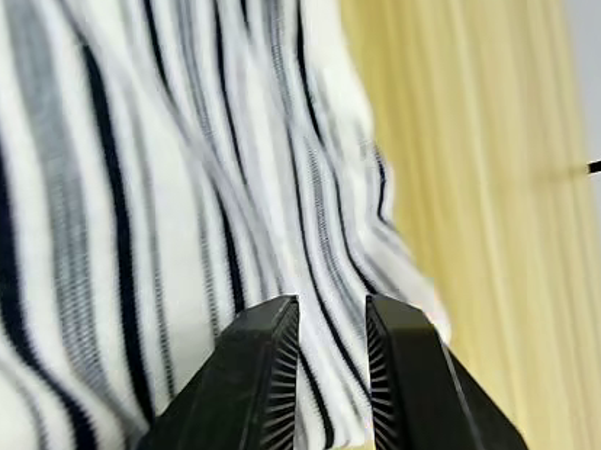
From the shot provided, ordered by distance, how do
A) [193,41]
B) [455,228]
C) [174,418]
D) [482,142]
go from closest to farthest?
[174,418] < [193,41] < [455,228] < [482,142]

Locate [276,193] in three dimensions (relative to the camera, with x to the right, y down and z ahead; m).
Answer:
(-0.007, -0.009, 0.130)

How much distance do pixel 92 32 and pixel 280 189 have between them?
5.7 centimetres

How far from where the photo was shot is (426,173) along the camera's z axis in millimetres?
213

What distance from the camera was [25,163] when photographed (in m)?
0.081

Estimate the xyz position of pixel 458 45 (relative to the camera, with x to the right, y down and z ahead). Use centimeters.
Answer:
(9.8, -11.0, 28.0)

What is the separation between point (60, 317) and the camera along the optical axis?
0.078 m

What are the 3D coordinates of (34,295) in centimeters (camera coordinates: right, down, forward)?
(-4.4, 1.2, 7.6)

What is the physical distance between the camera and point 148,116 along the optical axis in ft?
0.334

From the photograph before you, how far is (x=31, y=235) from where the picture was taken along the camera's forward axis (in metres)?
0.079

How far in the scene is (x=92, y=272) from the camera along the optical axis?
0.275ft

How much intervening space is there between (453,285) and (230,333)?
157 millimetres

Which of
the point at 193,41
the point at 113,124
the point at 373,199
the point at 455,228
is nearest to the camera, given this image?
the point at 113,124

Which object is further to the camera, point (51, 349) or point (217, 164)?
point (217, 164)

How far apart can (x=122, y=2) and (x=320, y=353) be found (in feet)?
0.318

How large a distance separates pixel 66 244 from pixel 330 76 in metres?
0.112

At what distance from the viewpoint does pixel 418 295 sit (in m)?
0.180

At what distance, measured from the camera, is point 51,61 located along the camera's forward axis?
0.293 ft

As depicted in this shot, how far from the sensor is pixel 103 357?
8.0 cm

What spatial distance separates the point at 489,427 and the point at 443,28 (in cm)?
26.1

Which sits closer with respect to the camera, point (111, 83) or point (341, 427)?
point (111, 83)

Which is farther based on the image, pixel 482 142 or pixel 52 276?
pixel 482 142

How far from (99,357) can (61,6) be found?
0.066 m
